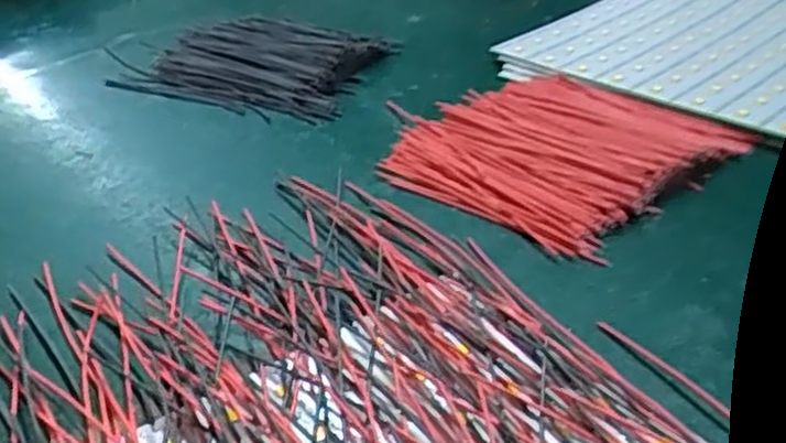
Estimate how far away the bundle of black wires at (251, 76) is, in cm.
51.0
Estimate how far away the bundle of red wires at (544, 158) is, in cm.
38.7
